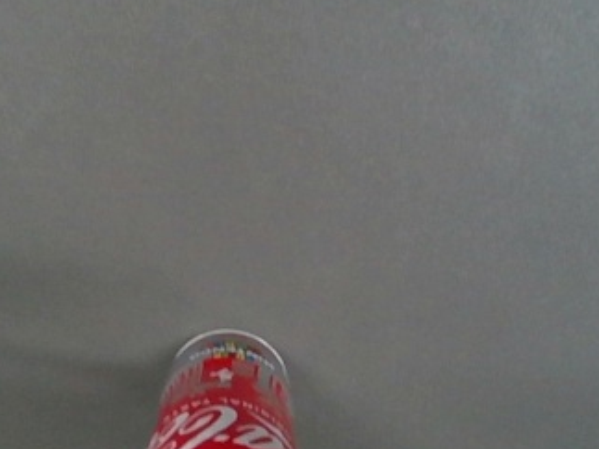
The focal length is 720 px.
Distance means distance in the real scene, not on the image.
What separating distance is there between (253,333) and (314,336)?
1.03 inches

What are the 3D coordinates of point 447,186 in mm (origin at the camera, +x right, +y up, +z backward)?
(60, 16, -305)

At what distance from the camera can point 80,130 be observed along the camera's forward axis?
0.940 feet

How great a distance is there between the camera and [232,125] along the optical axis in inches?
11.51

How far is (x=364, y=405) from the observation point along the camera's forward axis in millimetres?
316

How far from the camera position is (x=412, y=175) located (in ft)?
0.994

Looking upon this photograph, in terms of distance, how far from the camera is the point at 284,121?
294 mm

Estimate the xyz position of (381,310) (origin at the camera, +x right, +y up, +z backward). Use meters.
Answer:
(0.034, -0.037, -0.310)

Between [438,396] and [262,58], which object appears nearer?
[262,58]

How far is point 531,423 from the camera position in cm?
32.5

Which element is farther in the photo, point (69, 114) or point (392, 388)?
point (392, 388)

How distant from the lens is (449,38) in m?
0.297

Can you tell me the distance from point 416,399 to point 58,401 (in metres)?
0.156

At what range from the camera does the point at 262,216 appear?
0.299 metres

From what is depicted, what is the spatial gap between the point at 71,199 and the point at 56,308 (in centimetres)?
4.8

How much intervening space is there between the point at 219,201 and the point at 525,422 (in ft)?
0.542

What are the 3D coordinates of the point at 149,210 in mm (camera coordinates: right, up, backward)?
(-63, 6, -294)

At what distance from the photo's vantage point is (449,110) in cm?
30.1

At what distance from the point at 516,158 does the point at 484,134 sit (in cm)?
1.7

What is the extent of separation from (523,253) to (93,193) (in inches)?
7.16

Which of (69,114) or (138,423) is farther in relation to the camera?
(138,423)
